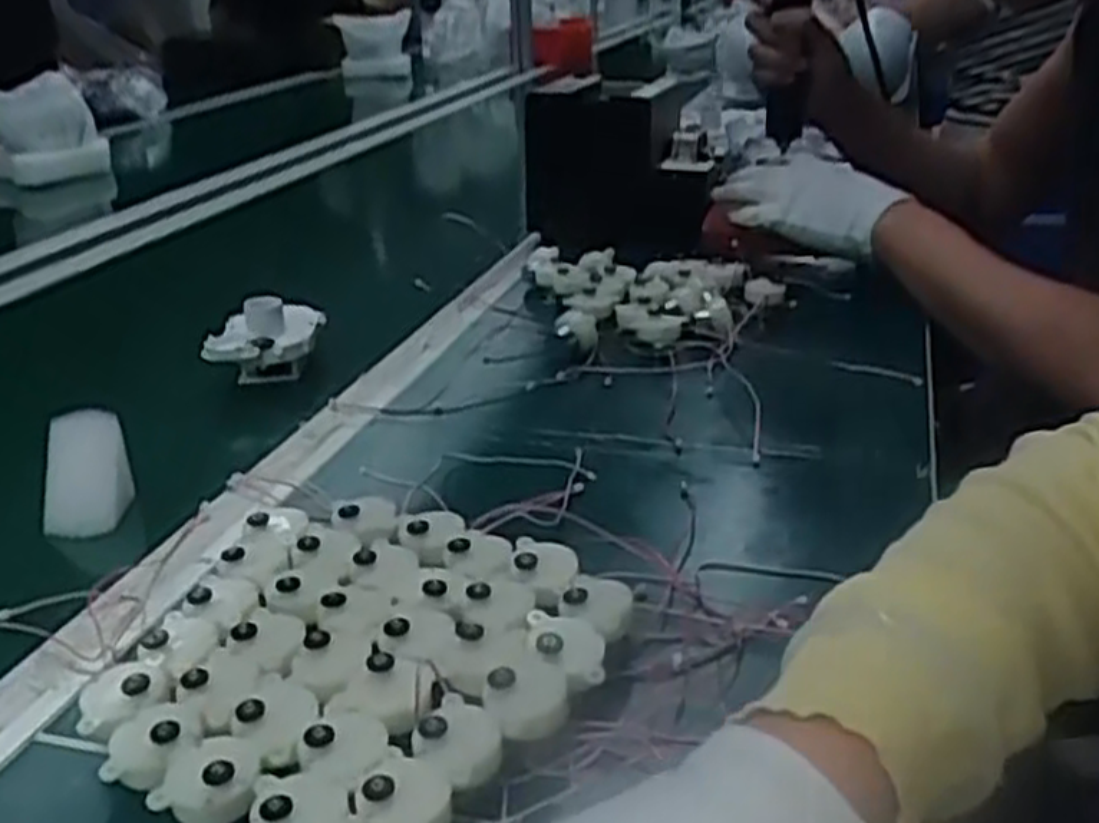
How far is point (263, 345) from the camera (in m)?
0.746
